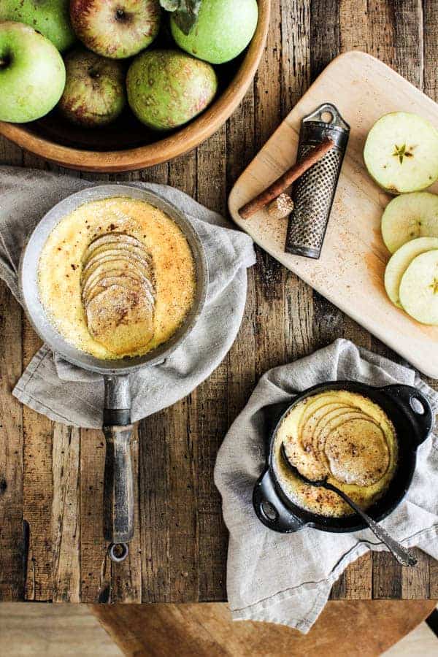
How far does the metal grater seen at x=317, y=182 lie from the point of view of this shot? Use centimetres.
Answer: Around 89.5cm.
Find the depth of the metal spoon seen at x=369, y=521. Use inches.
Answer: Around 33.6in.
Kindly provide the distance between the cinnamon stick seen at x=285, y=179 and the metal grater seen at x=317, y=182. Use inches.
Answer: Around 1.3in.
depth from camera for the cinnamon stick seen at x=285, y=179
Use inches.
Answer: Around 34.8in.
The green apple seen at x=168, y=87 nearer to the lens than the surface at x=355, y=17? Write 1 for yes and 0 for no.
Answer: 1
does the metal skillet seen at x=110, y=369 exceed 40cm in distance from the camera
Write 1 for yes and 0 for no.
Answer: 1
